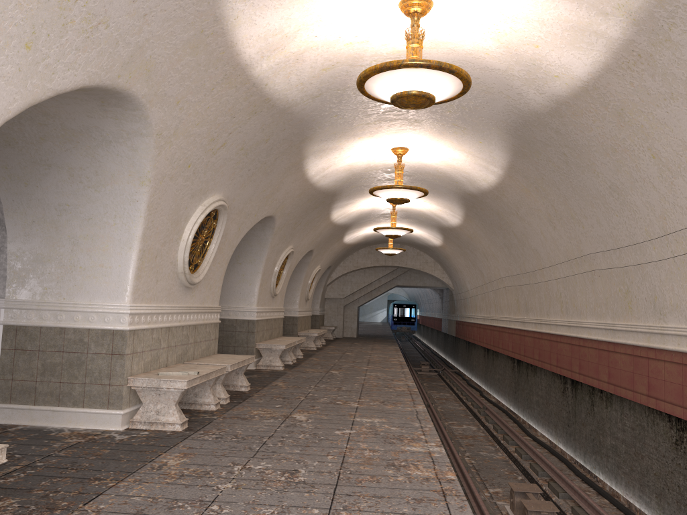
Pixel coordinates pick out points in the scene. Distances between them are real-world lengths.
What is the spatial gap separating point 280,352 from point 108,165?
6.98m

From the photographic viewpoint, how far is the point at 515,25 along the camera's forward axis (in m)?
5.38

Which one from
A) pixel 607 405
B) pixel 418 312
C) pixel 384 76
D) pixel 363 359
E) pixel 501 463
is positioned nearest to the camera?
pixel 384 76

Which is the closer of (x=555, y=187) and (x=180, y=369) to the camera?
(x=180, y=369)

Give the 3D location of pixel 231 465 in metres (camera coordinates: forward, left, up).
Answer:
(4.71, 0.89, -1.64)

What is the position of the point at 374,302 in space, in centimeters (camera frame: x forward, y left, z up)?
(6202, -325, -465)

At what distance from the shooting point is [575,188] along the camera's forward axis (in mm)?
7748

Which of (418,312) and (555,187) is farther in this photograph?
(418,312)

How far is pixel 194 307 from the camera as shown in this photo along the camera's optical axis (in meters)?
7.94

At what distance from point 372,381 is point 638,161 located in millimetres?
6122

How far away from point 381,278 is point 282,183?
16.8 m

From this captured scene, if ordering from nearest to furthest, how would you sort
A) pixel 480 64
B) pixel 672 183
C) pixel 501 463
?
1. pixel 672 183
2. pixel 480 64
3. pixel 501 463

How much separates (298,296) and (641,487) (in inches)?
468

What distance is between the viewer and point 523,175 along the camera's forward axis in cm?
895

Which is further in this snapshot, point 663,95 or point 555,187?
point 555,187

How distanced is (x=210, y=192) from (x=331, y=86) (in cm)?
193

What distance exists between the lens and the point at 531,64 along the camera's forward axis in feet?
19.5

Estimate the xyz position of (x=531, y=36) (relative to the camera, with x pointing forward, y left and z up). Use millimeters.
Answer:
(5457, -1720, 2027)

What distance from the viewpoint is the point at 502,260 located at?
13814mm

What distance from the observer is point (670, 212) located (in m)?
5.91

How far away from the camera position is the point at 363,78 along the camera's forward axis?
5.08 metres

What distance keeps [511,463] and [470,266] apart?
906 cm

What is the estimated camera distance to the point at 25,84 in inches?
140
